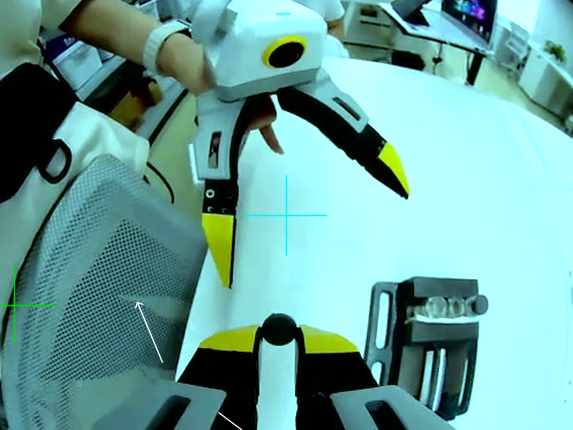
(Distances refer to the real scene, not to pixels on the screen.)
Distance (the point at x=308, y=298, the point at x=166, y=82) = 197.1 centimetres
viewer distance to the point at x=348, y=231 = 27.2 centimetres
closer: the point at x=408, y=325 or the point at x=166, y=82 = the point at x=408, y=325
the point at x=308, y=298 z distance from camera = 23.8 centimetres
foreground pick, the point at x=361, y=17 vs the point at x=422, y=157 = the point at x=422, y=157
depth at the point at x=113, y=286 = 19.4 centimetres
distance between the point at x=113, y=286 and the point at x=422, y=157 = 43.0 centimetres
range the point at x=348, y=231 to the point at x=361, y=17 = 405.6 centimetres
